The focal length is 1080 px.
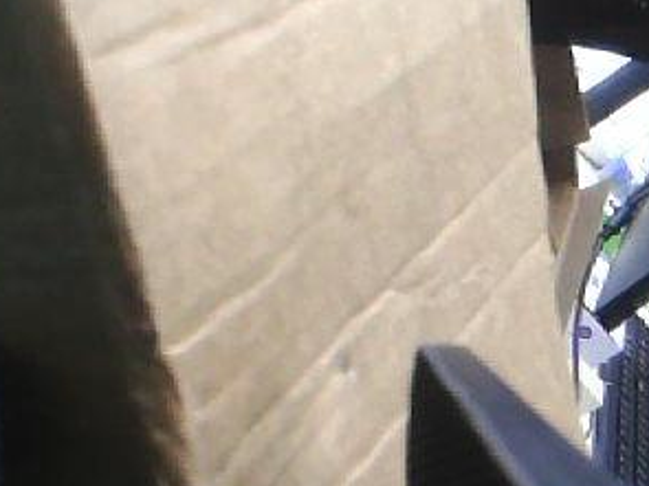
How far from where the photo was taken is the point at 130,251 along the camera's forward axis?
0.109m

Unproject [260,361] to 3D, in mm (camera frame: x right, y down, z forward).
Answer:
(-8, 14, 133)

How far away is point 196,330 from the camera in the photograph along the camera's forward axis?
0.394 ft

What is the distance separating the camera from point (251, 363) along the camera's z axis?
5.14 inches

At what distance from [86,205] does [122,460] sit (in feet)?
0.095

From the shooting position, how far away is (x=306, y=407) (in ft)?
0.470

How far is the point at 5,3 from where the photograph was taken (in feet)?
0.323

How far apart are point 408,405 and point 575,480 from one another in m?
0.080

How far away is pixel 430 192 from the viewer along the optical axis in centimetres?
18.7

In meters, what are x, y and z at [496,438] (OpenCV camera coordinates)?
(0.015, 0.017, 0.098)

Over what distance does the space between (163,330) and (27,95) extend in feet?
0.094

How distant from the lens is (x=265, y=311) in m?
0.134

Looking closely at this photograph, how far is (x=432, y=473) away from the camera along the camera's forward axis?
0.113 meters

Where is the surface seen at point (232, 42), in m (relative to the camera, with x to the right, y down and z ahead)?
(-0.011, -0.024, 0.129)

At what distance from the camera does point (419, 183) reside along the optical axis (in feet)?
0.601

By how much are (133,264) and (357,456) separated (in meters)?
0.059

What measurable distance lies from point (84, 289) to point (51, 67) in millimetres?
23
